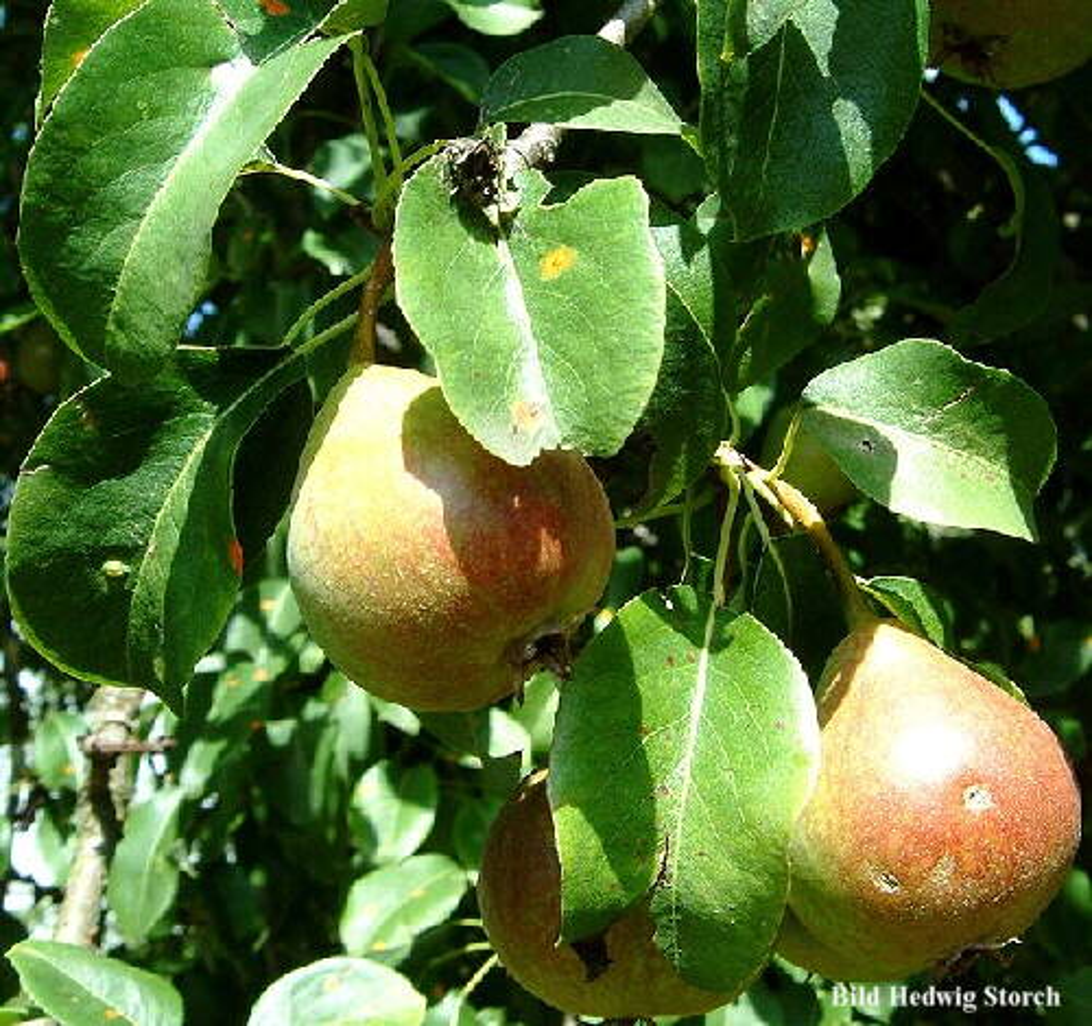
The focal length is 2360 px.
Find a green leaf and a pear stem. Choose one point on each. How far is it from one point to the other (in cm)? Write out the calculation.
Green leaf: pixel (684, 780), depth ≈ 45.6 cm
Pear stem: pixel (806, 522), depth ≈ 52.6 cm
Difference in the image plane ≈ 5.9 cm
Depth difference = 52.6 − 45.6 = 7.0 cm
Straight-line distance = √(difference in the image plane² + depth difference²) = √(5.9² + 7.0²) = 9.2 cm
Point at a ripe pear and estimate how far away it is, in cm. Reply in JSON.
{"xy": [922, 813], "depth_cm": 45.6}
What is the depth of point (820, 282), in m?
0.582
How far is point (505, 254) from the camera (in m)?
0.454
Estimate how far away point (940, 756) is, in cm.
46.2
